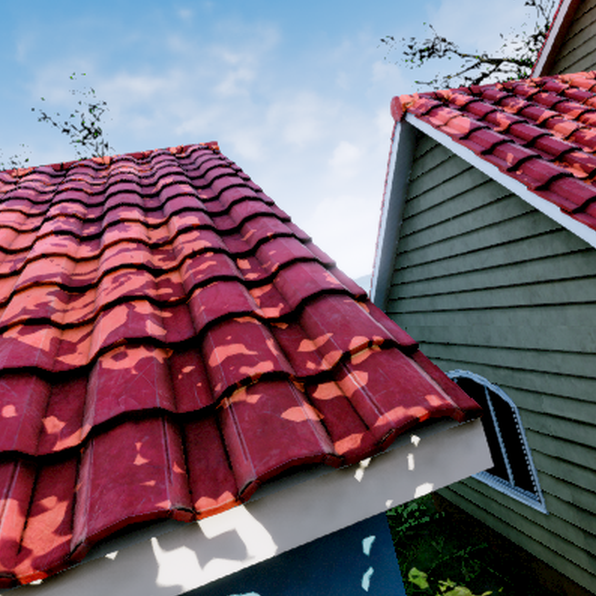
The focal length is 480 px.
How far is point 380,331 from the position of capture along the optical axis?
245 cm

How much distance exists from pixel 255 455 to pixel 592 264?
4.05 metres

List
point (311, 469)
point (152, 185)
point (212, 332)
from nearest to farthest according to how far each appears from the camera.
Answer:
point (311, 469)
point (212, 332)
point (152, 185)

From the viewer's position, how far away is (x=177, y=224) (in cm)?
400

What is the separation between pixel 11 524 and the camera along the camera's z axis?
1762 mm

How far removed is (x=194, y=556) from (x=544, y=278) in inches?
181

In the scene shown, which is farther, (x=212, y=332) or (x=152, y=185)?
(x=152, y=185)

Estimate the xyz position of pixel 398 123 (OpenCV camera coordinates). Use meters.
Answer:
(1.42, -2.48, 6.48)

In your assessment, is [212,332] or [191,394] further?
[212,332]

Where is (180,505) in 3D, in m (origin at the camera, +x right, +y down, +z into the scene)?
(-0.39, 0.68, 1.75)

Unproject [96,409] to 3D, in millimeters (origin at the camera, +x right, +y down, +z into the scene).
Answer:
(-852, 453, 2140)

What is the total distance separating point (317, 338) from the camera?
8.30ft

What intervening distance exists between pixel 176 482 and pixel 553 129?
571 centimetres

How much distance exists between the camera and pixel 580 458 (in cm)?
539

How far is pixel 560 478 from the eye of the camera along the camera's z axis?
18.9 feet

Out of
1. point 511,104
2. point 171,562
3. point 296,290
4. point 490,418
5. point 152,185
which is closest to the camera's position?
point 171,562

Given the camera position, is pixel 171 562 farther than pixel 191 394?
No

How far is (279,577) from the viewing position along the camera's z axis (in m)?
2.49

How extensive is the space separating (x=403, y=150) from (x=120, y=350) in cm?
546

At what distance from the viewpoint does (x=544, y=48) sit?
9502mm

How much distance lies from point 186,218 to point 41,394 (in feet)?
6.79

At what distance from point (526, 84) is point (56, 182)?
6.71 m

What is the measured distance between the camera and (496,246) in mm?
5731
